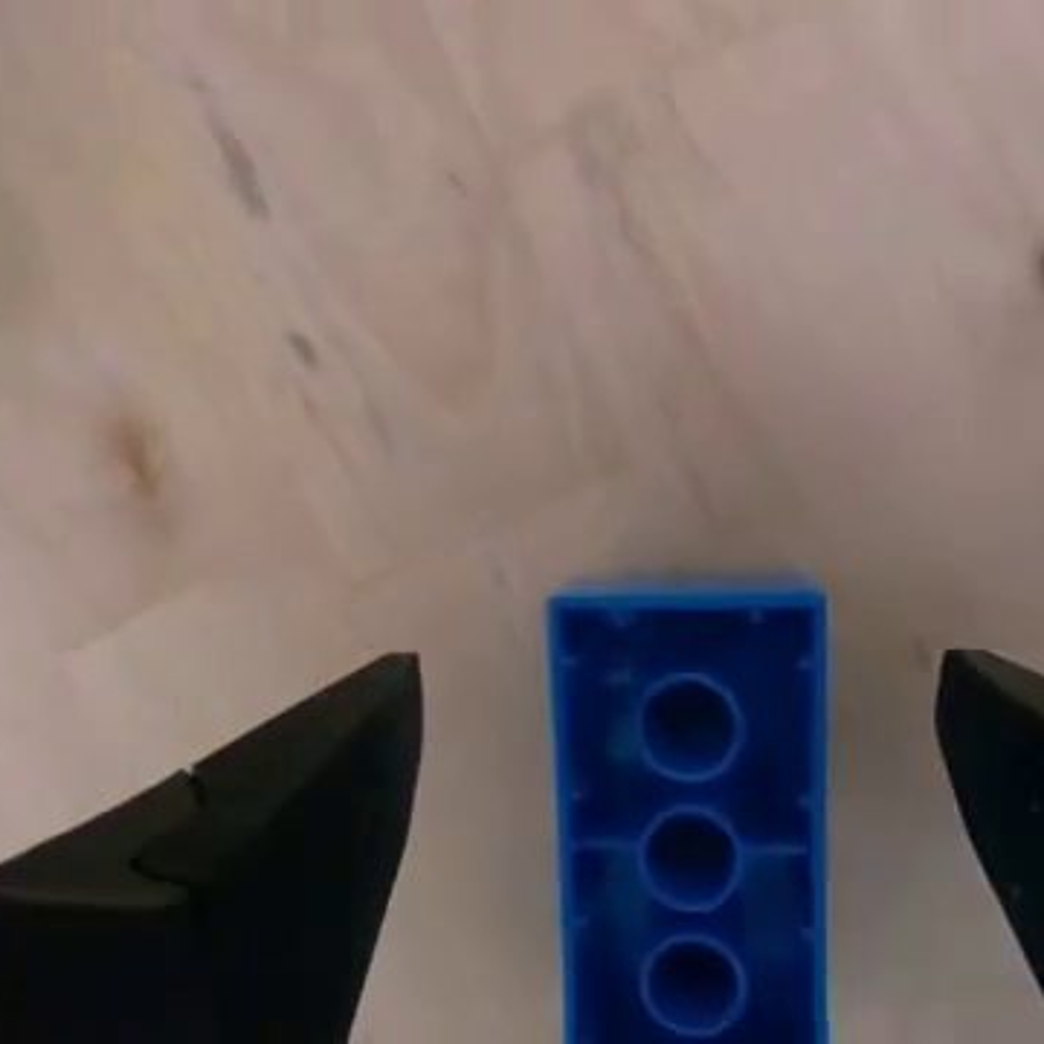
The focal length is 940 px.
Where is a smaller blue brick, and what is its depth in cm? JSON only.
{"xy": [688, 662], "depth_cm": 10.8}
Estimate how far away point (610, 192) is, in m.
0.126
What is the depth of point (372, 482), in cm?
13.5
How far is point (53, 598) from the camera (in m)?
0.145
